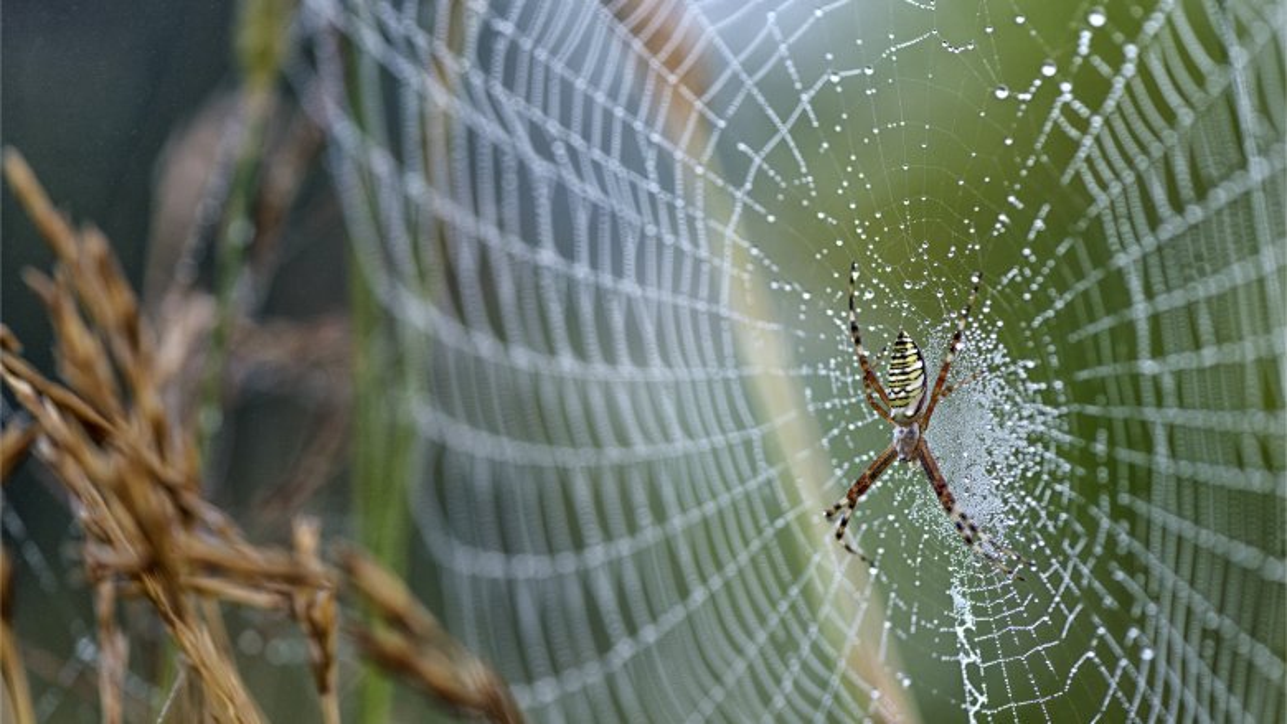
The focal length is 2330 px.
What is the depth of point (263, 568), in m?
0.248
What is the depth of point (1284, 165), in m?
0.369
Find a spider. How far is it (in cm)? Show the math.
Pixel: (913, 427)
Endpoints: (857, 263), (1005, 573)
Size in the image = √((1005 − 857)² + (573 − 263)²) = 344 px
Real size ≈ 4.1 cm
Depth = focal length × real size / size in the image = 2330 × 4.1 / 344 = 27.8 cm
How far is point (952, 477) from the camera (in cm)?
28.0
